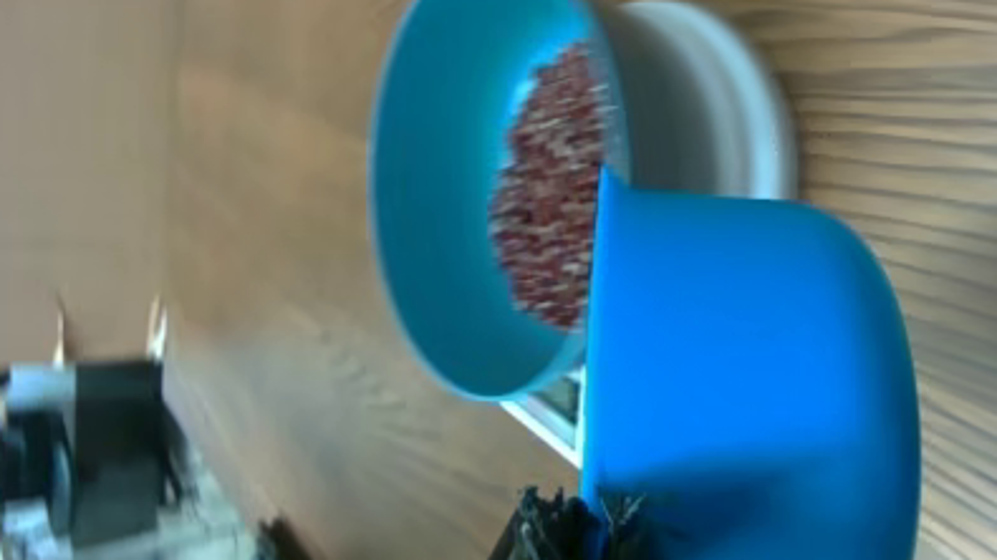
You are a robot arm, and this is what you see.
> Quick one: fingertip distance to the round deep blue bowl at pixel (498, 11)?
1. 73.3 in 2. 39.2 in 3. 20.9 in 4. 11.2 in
4. 11.2 in
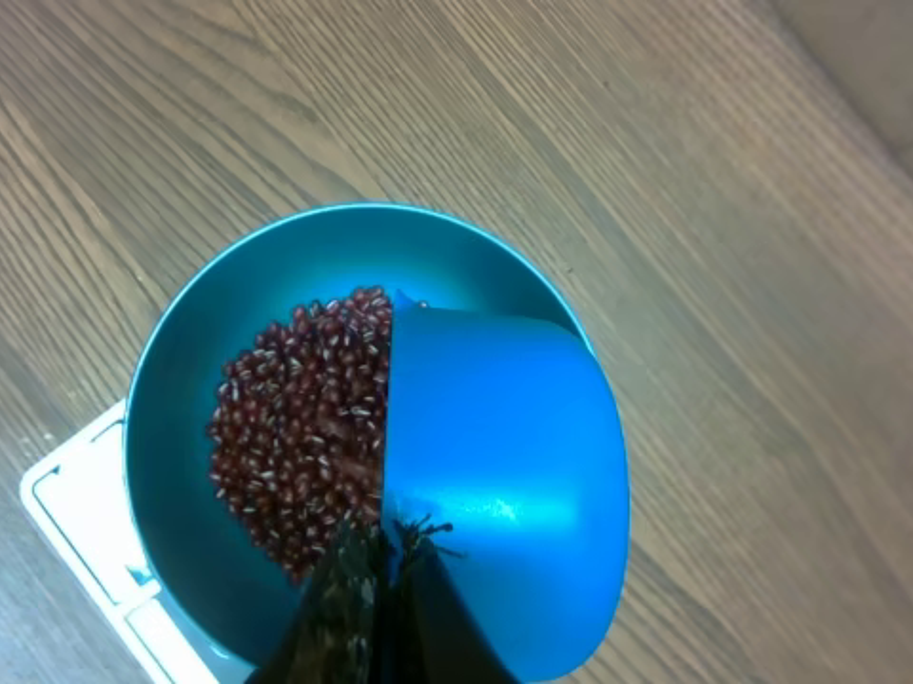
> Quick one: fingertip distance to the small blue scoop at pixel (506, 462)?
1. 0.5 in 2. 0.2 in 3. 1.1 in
3. 1.1 in
